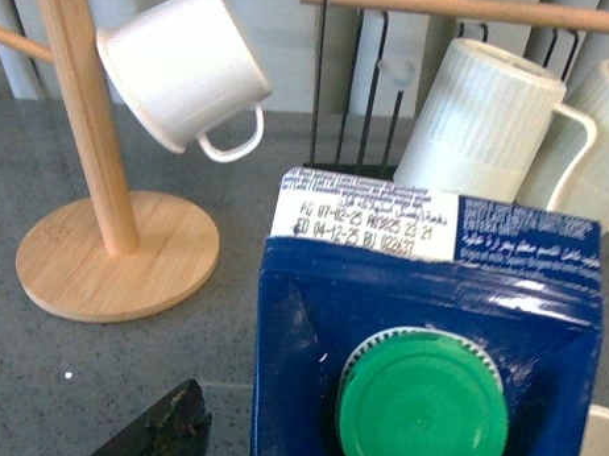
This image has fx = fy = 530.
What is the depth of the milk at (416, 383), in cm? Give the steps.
True size ~ 6.1 cm
Endpoints: (255, 369), (590, 398)
Size in pixels = sqrt((590 - 255)**2 + (398 - 369)**2) = 336 px
Distance = focal length * true size / size in pixels = 530 * 6.1 / 336 = 9.6 cm
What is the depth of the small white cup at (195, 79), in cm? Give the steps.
True size ~ 6.8 cm
Endpoints: (133, 112), (251, 51)
Size in pixels = sqrt((251 - 133)**2 + (112 - 51)**2) = 133 px
Distance = focal length * true size / size in pixels = 530 * 6.8 / 133 = 27.1 cm
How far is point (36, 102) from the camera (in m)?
0.507
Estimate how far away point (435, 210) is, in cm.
10.7
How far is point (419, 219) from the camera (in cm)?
10.4
